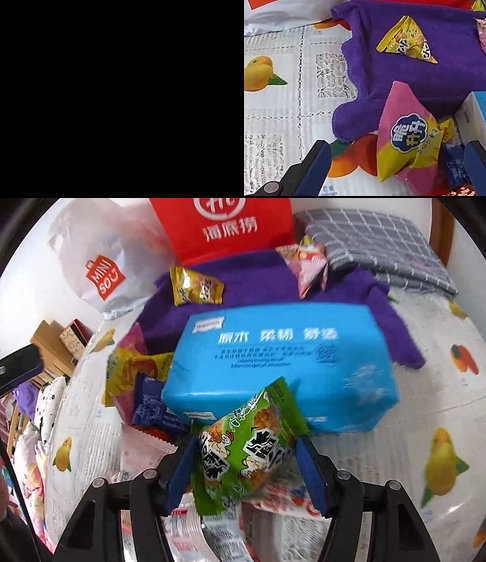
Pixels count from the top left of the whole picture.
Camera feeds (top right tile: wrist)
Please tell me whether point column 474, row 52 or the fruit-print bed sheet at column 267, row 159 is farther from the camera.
Point column 474, row 52
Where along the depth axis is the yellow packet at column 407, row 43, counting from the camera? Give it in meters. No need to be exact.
Roughly 0.29 m
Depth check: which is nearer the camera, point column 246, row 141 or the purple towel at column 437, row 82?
Point column 246, row 141
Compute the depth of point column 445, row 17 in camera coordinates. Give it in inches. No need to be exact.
Roughly 15 in
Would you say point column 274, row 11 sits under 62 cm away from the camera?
Yes
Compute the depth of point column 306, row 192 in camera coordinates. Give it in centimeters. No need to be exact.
Roughly 8 cm
